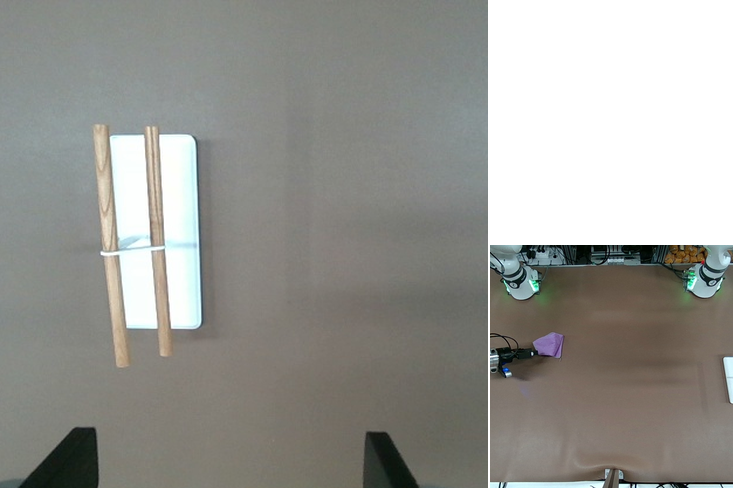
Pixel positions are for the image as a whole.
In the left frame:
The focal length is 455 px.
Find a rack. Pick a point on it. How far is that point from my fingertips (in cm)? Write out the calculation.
Where the fingertips would meet: at (232, 457), depth ≈ 16.4 cm
Rack: at (156, 234), depth ≈ 46.2 cm
Forward = object depth − fingertip depth = 46.2 − 16.4 = 29.8 cm
Right of the fingertips ≈ -9.6 cm
Down from the fingertips ≈ -11.4 cm
Total distance = √(forward² + right² + down²) = √(29.8² + (-9.6)² + (-11.4)²) = 33.3 cm
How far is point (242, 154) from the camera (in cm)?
54.0
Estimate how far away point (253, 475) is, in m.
0.638
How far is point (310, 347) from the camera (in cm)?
59.2
